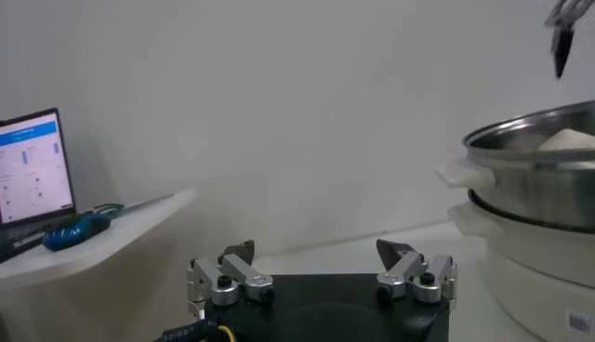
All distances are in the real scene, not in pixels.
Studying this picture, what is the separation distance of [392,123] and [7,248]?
750 millimetres

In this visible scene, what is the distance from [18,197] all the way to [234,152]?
19.42 inches

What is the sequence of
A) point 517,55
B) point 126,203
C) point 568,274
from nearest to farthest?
point 568,274
point 517,55
point 126,203

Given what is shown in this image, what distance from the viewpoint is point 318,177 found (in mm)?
691

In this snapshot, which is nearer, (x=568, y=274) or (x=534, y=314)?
(x=568, y=274)

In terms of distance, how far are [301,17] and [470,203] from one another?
1.587ft

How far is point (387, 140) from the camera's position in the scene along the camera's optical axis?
2.153 feet

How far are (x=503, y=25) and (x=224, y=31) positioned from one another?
55.9cm

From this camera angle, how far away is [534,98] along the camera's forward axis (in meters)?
0.601

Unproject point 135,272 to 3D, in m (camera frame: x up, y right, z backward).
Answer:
(-0.261, -0.437, -0.801)

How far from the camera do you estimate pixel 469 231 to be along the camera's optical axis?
349mm

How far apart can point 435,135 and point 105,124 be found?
76.0 cm

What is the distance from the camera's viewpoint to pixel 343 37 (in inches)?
24.58

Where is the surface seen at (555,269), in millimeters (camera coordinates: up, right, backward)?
(-91, 241, -286)

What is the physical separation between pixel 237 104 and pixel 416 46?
1.291 ft

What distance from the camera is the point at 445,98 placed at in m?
0.624

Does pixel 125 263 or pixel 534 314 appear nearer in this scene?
pixel 534 314

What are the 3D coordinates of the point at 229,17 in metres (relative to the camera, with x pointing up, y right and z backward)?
(0.332, -0.152, -0.644)

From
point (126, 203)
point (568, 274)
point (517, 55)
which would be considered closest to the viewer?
point (568, 274)

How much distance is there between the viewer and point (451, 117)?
0.630m

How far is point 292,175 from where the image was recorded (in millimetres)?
698

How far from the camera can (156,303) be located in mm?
810

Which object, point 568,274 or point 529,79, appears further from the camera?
point 529,79
